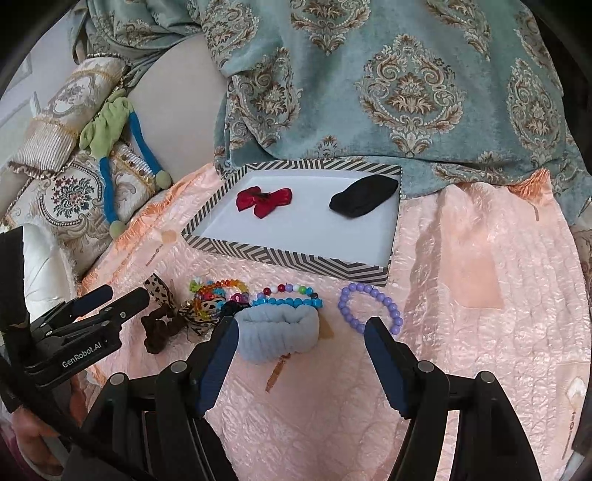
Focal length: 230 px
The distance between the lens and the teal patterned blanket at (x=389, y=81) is 0.309 m.
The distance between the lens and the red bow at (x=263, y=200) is 0.390 m.
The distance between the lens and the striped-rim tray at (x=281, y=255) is 0.275 m.
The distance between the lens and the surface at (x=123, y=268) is 0.410 m.
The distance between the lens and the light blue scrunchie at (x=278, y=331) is 0.195 m.
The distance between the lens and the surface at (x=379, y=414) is 0.154 m.
